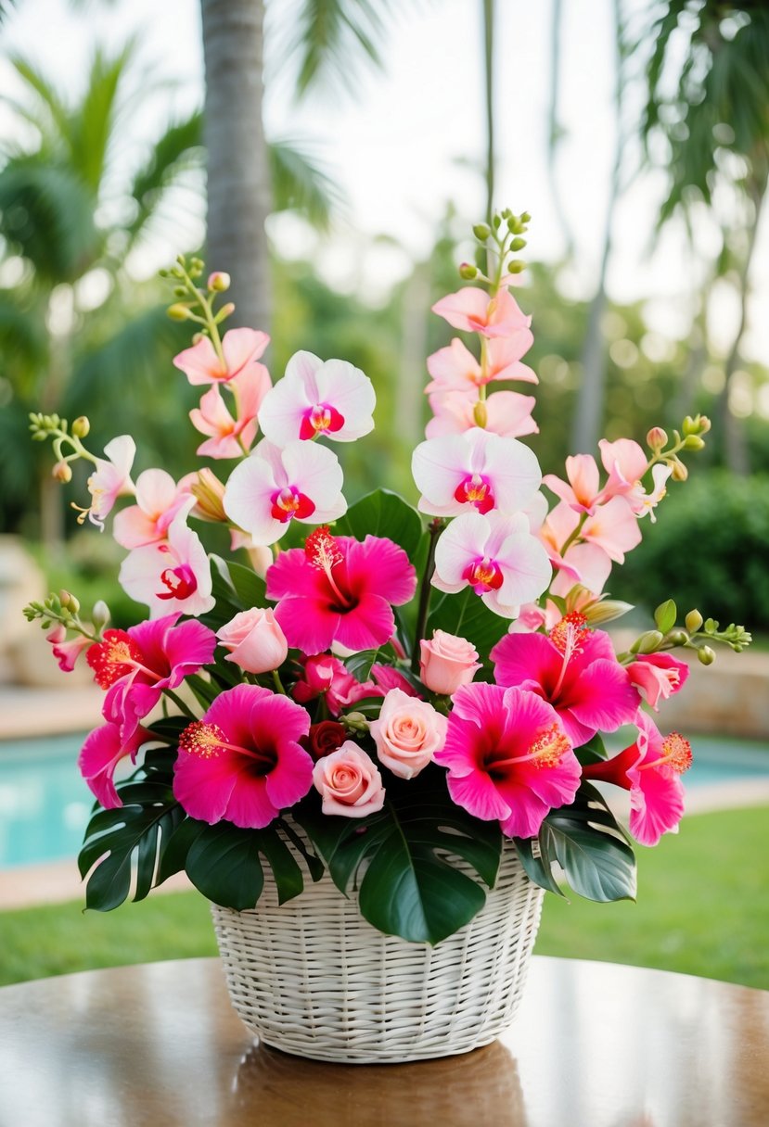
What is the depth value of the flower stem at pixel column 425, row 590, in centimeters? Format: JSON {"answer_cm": 153}
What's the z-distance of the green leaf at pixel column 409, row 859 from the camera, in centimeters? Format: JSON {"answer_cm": 140}
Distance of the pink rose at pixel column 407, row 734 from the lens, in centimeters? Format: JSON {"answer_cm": 139}
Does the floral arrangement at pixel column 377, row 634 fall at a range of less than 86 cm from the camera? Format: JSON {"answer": false}
